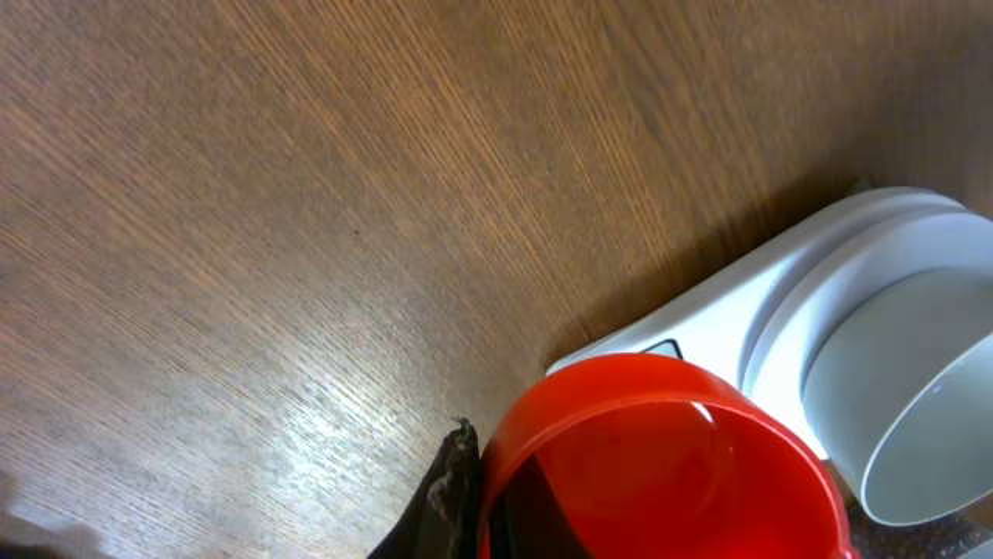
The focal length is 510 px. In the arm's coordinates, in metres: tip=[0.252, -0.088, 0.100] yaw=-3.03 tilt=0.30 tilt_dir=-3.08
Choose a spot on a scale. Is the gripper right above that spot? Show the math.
Scale: at (750, 325)
Where the gripper would land: (407, 238)
Offset right in the image ≈ 0.148 m
Offset up in the image ≈ -0.048 m
Image right, in the arm's axes = (cos(yaw), sin(yaw)) = (cos(-3.03), sin(-3.03)) = (-0.994, -0.111)
Image up, in the arm's axes = (-sin(yaw), cos(yaw)) = (0.111, -0.994)
Move = offset right × image right + offset up × image up = 0.148 × (-0.994, -0.111) + (-0.048) × (0.111, -0.994) = (-0.152, 0.031) m
Goal = tip + move = (0.252, -0.088) + (-0.152, 0.031) = (0.100, -0.057) m
Length of the move = √((-0.152)² + 0.031²) = 0.155 m
Lined up (within 0.02 m)? 0.155 ≥ 0.02, so no
